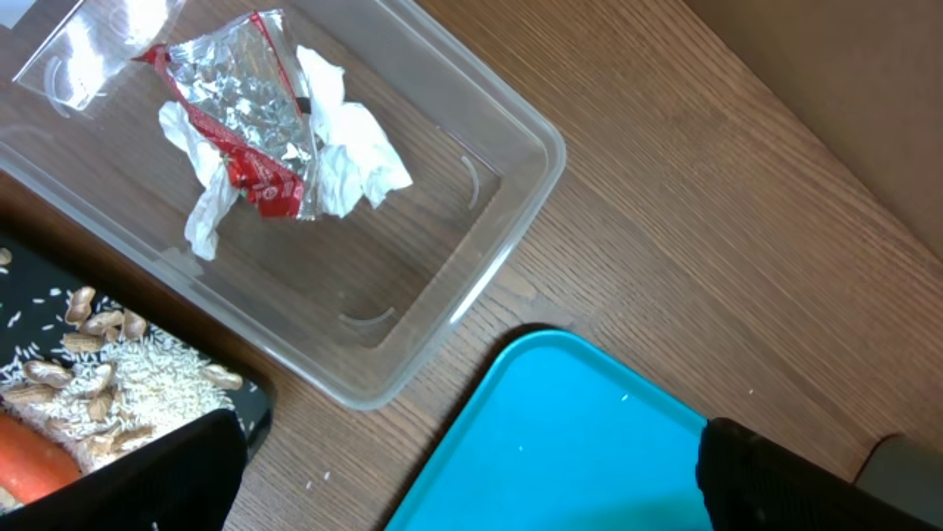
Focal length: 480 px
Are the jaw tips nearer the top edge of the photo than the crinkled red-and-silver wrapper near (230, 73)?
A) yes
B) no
B

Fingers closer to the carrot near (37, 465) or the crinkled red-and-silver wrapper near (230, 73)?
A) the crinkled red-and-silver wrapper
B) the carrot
A

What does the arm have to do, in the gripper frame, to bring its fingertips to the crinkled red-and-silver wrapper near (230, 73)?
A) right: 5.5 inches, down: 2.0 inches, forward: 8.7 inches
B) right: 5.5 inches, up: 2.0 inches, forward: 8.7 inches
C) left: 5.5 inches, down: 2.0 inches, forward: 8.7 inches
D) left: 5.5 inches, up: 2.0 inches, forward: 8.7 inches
D

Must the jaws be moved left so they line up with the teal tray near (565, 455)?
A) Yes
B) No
B

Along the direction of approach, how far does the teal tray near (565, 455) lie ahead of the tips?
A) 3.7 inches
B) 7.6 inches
B

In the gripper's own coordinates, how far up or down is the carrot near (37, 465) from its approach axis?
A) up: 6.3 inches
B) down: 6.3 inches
B

